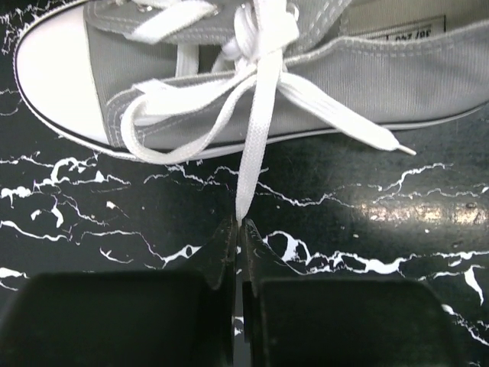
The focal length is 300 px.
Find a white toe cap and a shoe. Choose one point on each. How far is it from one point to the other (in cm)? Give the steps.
White toe cap: pixel (53, 68), depth: about 15.2 cm
Shoe: pixel (85, 73), depth: about 14.8 cm
Gap in the image plane: about 1.9 cm
Depth gap = 15.2 - 14.8 = 0.4 cm
Distance = sqrt(gap in the image plane^2 + depth gap^2) = sqrt(1.9^2 + 0.4^2) = 1.9 cm
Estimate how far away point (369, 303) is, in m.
0.033
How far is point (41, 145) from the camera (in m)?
0.215
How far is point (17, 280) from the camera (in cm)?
24.4
